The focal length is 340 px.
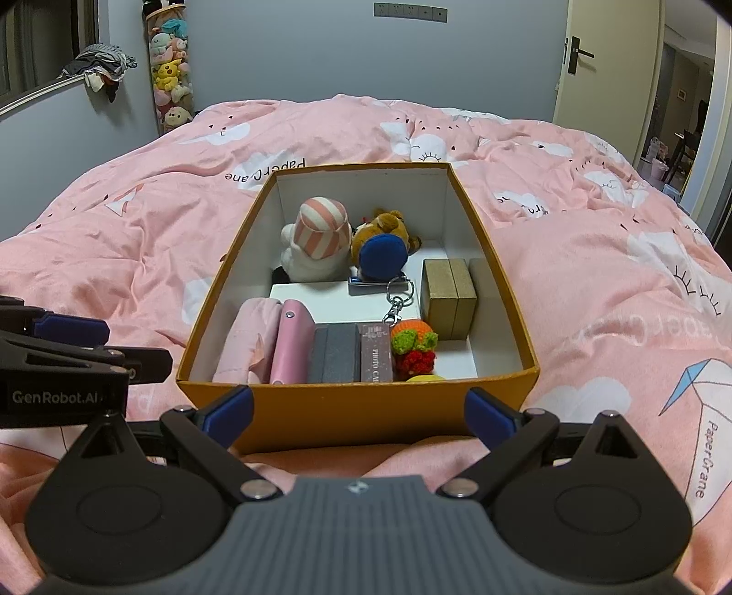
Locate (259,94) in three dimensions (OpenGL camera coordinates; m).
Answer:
(-0.622, 1.336, -1.778)

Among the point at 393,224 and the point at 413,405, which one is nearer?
the point at 413,405

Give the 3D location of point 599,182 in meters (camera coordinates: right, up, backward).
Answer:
(0.577, 0.304, -0.635)

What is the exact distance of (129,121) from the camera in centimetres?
147.0

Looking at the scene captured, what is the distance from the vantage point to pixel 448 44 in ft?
4.93

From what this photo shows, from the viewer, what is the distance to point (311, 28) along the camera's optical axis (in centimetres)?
148.9

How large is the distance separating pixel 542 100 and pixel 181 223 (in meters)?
2.17

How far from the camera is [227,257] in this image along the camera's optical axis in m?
0.27

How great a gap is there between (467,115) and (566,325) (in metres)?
0.99

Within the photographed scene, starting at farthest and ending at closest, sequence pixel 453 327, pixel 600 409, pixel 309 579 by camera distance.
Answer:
pixel 453 327, pixel 600 409, pixel 309 579

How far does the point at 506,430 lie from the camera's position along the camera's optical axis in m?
0.09

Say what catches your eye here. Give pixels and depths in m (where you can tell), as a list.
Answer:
- blue cap (382, 254): 0.330 m
- gold box (449, 298): 0.297 m
- door (577, 60): 1.322 m
- keyring (398, 302)
- pink case (293, 341): 0.252 m
- striped-hat plush (318, 238): 0.329 m

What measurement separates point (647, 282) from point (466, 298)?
18.4cm

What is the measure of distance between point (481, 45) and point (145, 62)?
2.05 meters

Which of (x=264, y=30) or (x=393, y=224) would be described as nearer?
(x=393, y=224)

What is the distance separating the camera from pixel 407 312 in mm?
328

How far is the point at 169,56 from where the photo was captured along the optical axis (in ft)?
4.61

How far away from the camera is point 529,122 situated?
1.05 metres
